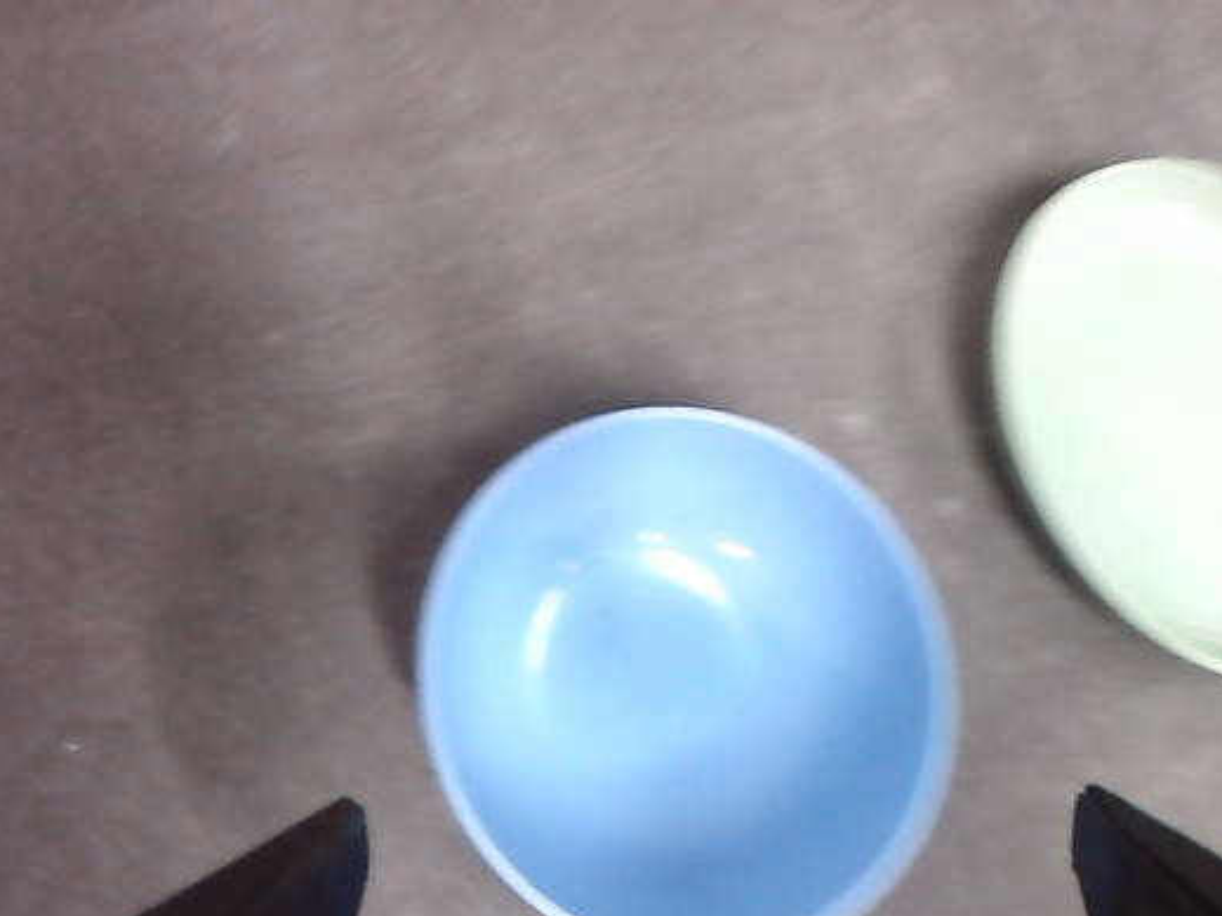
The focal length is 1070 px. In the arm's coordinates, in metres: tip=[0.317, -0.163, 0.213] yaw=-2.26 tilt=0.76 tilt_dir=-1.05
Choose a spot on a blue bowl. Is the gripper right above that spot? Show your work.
Blue bowl: pixel (688, 669)
Where the gripper would land: (547, 883)
Error right in the picture ≈ 0.044 m
Error up in the picture ≈ 0.061 m
Picture right, in the arm's axes = (cos(yaw), sin(yaw)) = (cos(-2.26), sin(-2.26)) = (-0.636, -0.772)
Picture up, in the arm's axes = (-sin(yaw), cos(yaw)) = (0.772, -0.636)
Move = error right * picture right + error up * picture up = 0.044 * (-0.636, -0.772) + 0.061 * (0.772, -0.636) = (0.019, -0.073) m
New position = tip + move = (0.317, -0.163) + (0.019, -0.073) = (0.336, -0.236) m
Distance to move = sqrt(0.019^2 + (-0.073)^2) = 0.075 m
Lined up (within 0.02 m)? 0.075 >= 0.02, so no
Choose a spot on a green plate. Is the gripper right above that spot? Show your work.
Green plate: pixel (1220, 422)
Where the gripper would land: (547, 883)
Error right in the picture ≈ 0.262 m
Error up in the picture ≈ 0.176 m
Picture right, in the arm's axes = (cos(yaw), sin(yaw)) = (cos(-2.26), sin(-2.26)) = (-0.636, -0.772)
Picture up, in the arm's axes = (-sin(yaw), cos(yaw)) = (0.772, -0.636)
Move = error right * picture right + error up * picture up = 0.262 * (-0.636, -0.772) + 0.176 * (0.772, -0.636) = (-0.031, -0.314) m
New position = tip + move = (0.317, -0.163) + (-0.031, -0.314) = (0.286, -0.477) m
Distance to move = sqrt((-0.031)^2 + (-0.314)^2) = 0.316 m
Lined up (within 0.02 m)? 0.316 >= 0.02, so no
